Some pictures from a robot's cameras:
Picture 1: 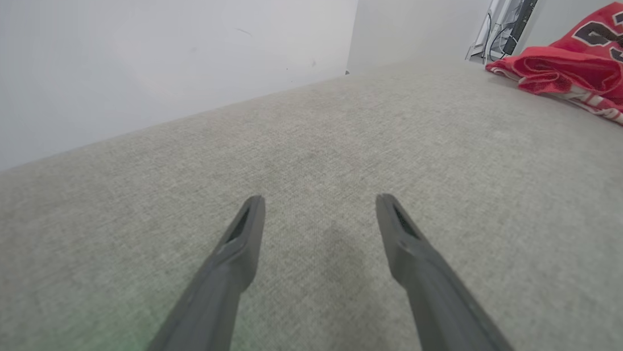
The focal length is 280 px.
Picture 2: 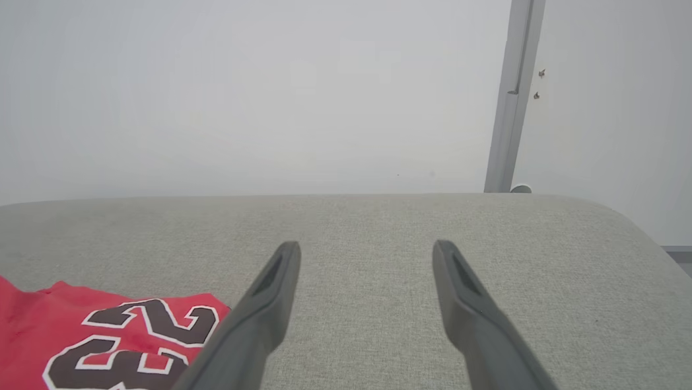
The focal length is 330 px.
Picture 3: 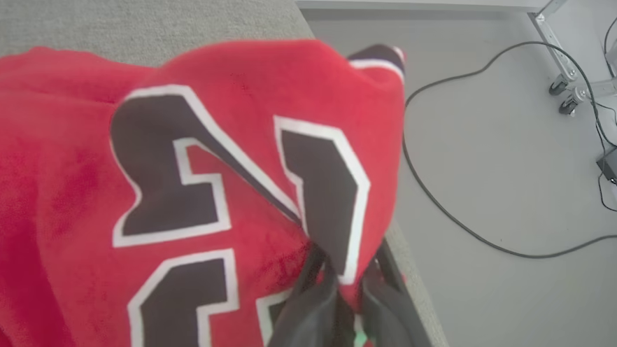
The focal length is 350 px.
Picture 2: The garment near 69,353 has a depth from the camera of 20 centimetres.
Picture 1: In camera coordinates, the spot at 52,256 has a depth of 11 centimetres.
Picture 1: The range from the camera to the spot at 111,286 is 11 centimetres.
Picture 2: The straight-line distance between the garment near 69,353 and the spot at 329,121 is 49 centimetres.
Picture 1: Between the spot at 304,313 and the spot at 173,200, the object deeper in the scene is the spot at 173,200.
